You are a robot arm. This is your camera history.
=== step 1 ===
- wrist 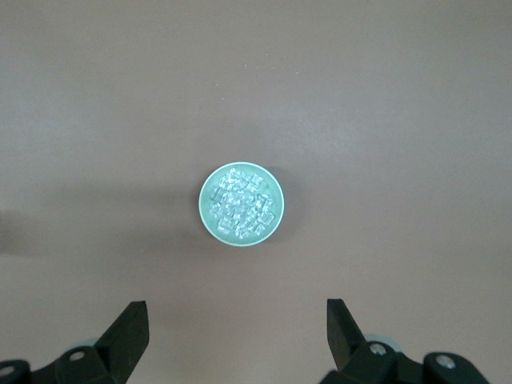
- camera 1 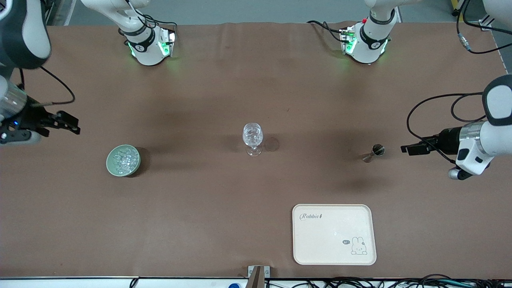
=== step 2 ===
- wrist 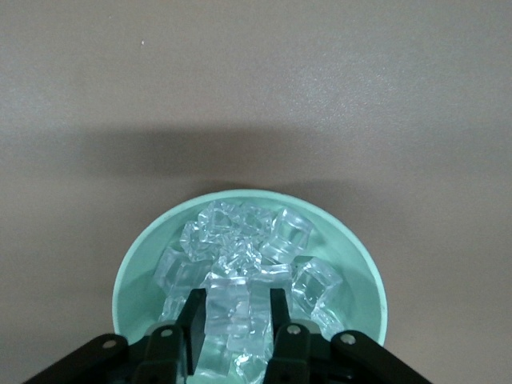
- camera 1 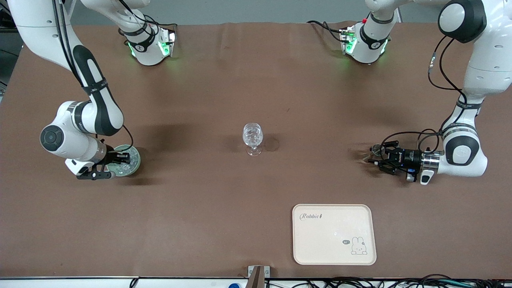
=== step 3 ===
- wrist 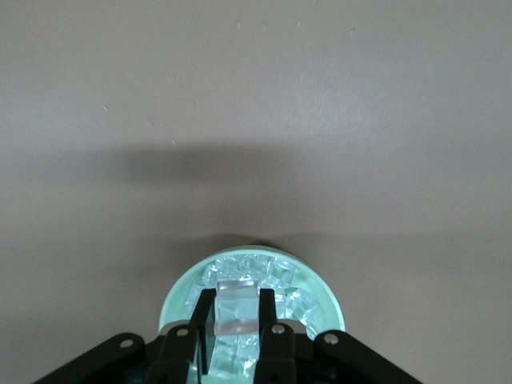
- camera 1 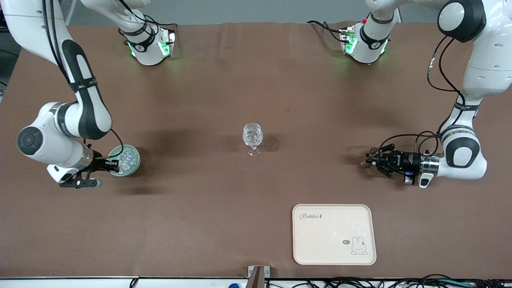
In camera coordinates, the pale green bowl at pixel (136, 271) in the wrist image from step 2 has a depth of 0.16 m.
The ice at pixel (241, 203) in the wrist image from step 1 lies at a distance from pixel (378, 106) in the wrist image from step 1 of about 0.28 m.
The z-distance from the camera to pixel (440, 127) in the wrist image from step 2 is 0.18 m.
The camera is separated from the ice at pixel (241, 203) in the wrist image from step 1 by 0.52 m.
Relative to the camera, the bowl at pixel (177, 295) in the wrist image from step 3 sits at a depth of 0.23 m.
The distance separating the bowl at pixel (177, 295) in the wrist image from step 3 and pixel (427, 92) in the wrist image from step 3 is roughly 0.25 m.
